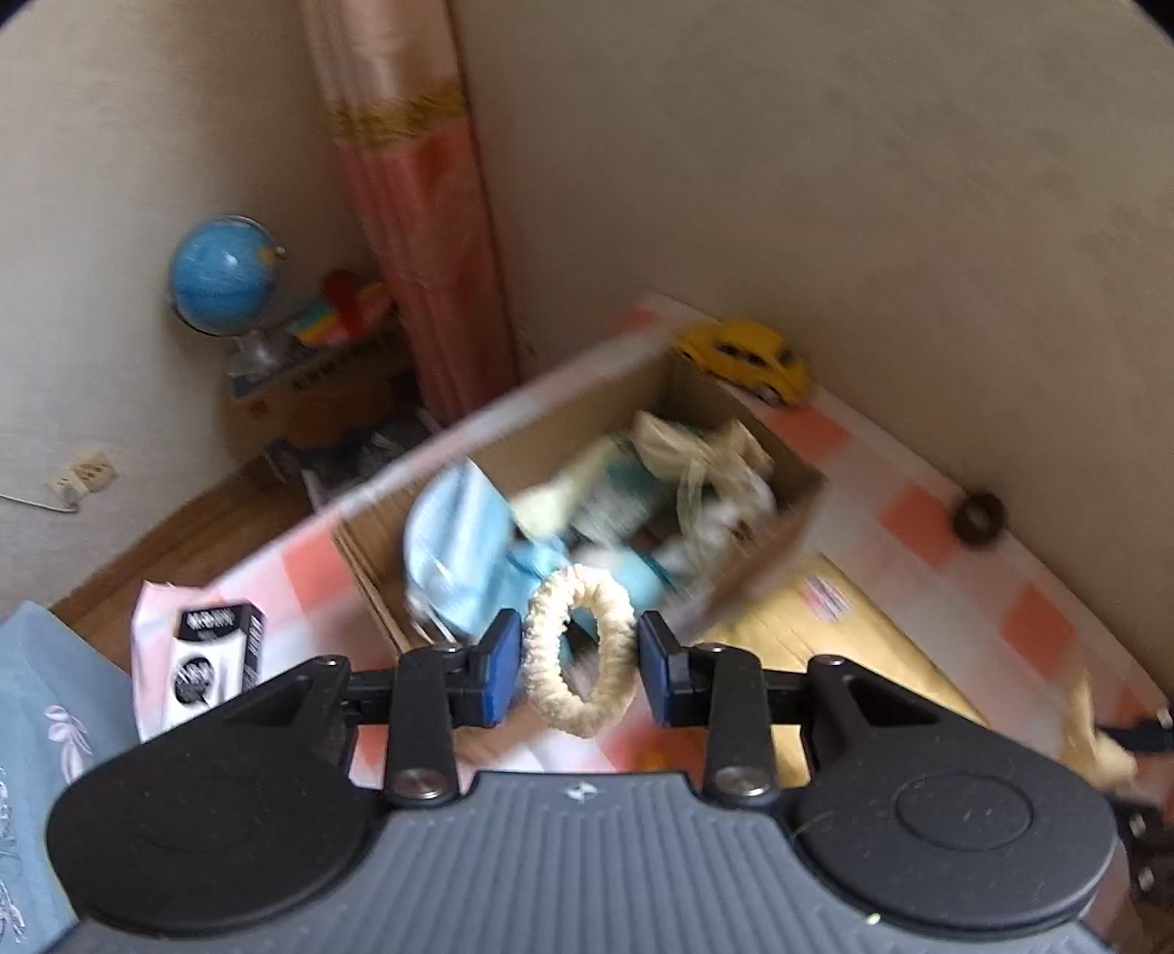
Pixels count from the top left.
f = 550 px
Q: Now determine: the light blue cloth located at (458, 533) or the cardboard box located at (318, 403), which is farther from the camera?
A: The cardboard box
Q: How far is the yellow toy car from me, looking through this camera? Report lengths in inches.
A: 15.4 inches
